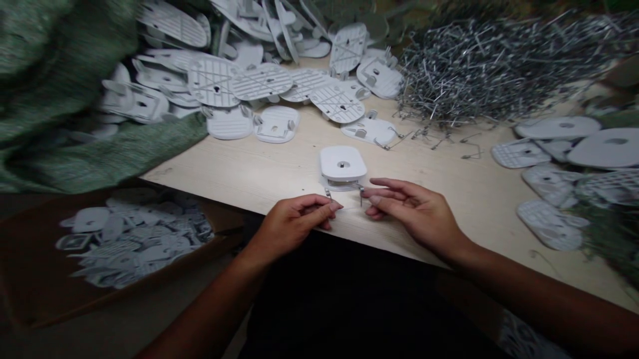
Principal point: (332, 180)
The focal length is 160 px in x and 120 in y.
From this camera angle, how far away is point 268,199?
296 mm

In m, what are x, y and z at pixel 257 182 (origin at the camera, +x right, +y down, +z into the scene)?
(-0.145, 0.006, 0.306)

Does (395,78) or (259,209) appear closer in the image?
(259,209)

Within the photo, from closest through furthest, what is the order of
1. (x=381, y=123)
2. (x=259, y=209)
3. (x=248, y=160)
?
1. (x=259, y=209)
2. (x=248, y=160)
3. (x=381, y=123)

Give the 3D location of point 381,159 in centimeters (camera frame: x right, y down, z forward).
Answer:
(10.6, -5.8, 34.3)

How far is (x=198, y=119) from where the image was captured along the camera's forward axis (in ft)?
1.064

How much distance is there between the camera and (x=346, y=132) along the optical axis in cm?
35.1

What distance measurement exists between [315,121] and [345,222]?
295 mm

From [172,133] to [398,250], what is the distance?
497 mm

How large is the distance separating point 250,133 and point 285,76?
17.3 centimetres

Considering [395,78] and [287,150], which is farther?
[395,78]

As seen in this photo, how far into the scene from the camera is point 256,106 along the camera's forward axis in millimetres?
358

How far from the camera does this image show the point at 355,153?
0.304 metres

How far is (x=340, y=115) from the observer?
0.339 metres

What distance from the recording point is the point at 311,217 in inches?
8.43

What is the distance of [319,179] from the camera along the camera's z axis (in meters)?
0.317

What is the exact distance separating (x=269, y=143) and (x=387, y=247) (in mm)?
350

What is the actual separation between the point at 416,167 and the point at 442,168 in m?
0.058

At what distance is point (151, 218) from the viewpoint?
65.1cm

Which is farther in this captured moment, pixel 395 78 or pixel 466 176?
pixel 395 78

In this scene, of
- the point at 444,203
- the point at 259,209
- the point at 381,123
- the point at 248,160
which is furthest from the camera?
the point at 381,123

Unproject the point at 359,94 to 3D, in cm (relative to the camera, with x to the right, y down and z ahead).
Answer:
(6.3, -26.4, 36.9)

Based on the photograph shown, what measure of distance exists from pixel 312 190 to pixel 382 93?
355 mm
